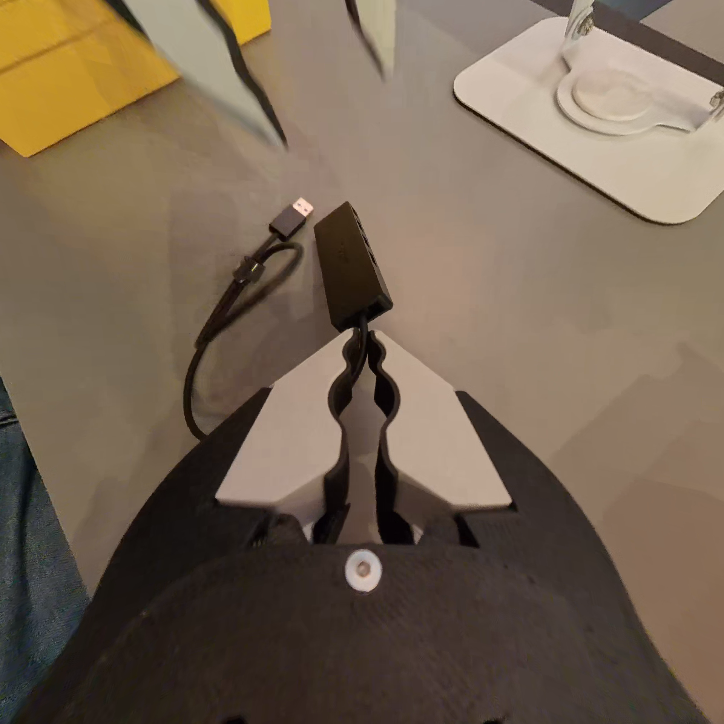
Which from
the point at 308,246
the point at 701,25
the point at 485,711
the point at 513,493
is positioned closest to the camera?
the point at 485,711

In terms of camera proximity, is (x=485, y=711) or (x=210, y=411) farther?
(x=210, y=411)

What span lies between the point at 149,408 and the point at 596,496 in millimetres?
261

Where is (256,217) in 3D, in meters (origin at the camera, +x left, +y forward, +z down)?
(0.081, 0.234, -0.111)

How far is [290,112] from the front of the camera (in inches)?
10.74

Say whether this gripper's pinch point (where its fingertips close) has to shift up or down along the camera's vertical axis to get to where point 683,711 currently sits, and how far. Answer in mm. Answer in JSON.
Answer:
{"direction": "down", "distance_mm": 61}

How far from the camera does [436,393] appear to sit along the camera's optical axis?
0.308ft

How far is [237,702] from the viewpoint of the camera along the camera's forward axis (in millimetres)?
37

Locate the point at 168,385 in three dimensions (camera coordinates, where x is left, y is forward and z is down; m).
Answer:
(0.122, 0.191, 0.015)

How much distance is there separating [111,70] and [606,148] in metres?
0.41

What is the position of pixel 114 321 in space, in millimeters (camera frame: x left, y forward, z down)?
(169, 207, -28)

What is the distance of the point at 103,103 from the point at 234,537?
0.39 meters

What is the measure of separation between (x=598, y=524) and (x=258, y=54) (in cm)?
47.3

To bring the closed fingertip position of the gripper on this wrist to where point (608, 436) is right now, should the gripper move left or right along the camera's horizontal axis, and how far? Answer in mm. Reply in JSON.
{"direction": "right", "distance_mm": 140}

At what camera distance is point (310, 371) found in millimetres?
103

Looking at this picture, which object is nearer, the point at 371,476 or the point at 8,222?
the point at 371,476

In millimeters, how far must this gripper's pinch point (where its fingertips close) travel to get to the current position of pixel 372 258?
43

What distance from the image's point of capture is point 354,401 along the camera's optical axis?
0.604ft

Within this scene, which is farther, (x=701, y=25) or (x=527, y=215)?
(x=701, y=25)

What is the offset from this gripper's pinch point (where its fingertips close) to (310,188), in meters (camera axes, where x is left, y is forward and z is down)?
(0.042, 0.090, -0.124)

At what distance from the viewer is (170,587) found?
0.05 metres

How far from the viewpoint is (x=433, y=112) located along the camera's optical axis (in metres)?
0.27

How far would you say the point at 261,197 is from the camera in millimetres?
241

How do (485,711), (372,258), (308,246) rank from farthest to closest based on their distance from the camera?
(308,246)
(372,258)
(485,711)

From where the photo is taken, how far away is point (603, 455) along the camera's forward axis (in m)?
0.17

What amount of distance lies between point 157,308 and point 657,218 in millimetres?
360

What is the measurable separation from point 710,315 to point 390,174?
9.45 inches
